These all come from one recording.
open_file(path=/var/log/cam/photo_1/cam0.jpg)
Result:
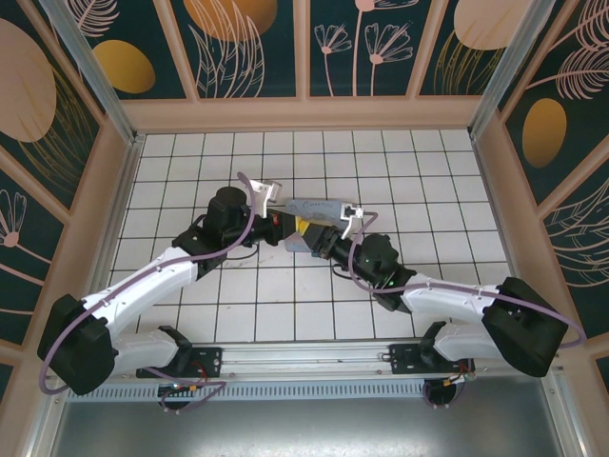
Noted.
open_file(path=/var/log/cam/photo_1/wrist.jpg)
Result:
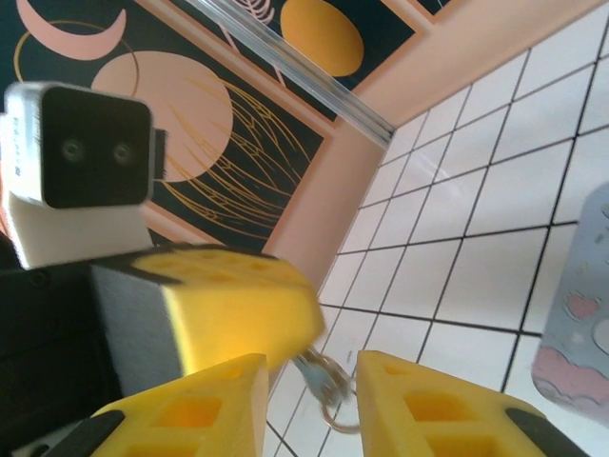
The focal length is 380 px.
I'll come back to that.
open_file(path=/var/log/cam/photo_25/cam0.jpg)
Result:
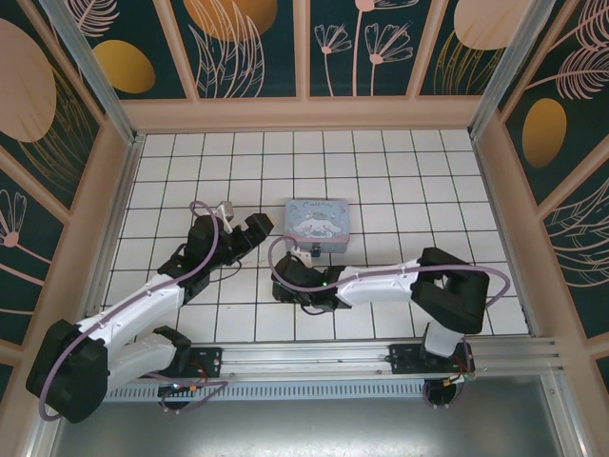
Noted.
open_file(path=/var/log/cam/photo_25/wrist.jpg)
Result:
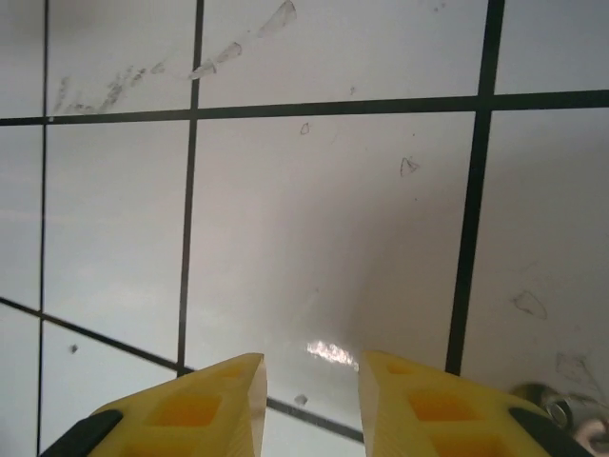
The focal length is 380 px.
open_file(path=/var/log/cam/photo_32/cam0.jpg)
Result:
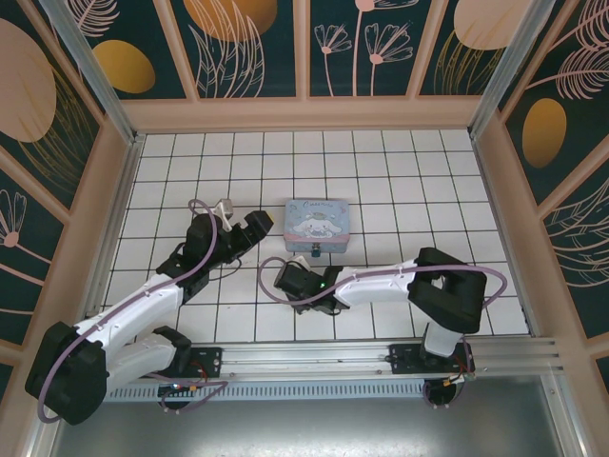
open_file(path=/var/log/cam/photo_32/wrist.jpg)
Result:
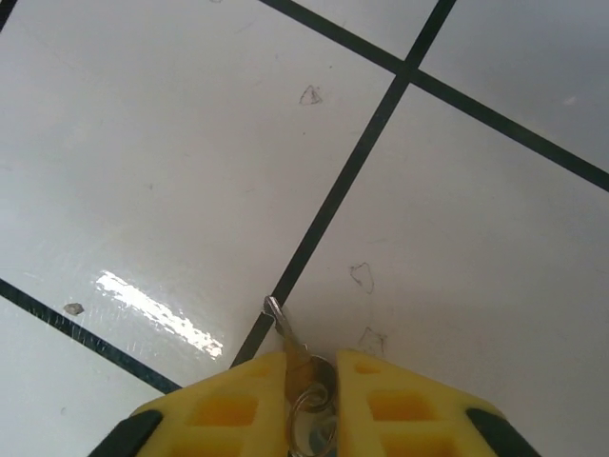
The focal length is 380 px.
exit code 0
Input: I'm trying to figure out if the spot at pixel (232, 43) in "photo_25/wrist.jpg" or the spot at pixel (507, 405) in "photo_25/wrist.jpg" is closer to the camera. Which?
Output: The spot at pixel (507, 405) in "photo_25/wrist.jpg".
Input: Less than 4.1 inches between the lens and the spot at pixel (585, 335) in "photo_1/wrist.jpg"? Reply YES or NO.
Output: NO.
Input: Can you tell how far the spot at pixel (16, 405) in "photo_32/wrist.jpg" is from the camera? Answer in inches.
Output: Around 3.9 inches.
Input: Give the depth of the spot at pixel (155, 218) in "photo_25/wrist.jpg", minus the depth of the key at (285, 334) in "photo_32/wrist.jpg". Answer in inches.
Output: 2.2 inches.
